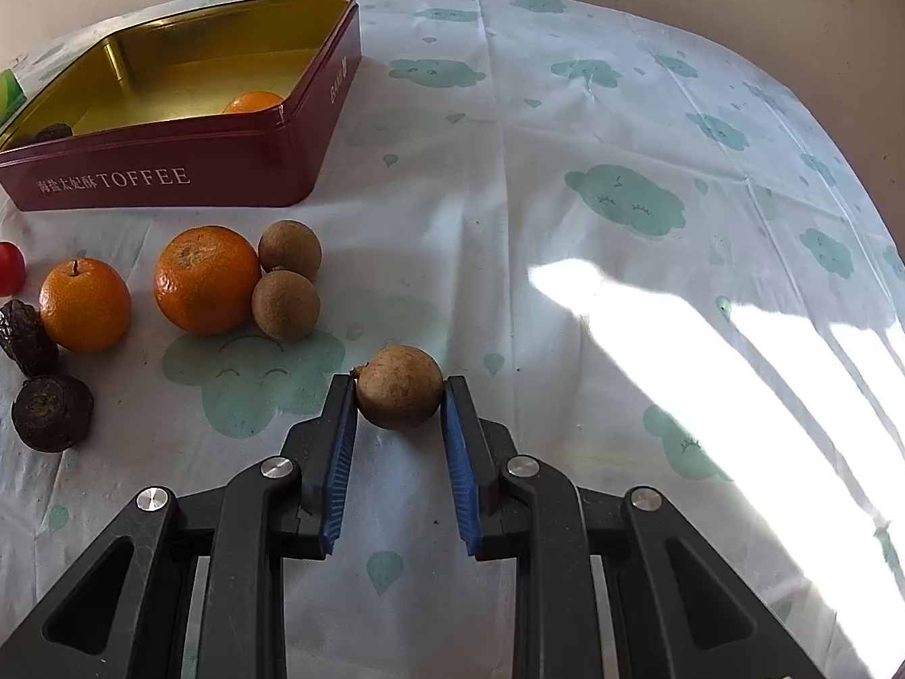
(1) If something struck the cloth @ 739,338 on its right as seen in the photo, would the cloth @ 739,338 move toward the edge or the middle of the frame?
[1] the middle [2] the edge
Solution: 1
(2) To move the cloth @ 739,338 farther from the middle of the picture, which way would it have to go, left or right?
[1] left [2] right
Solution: 2
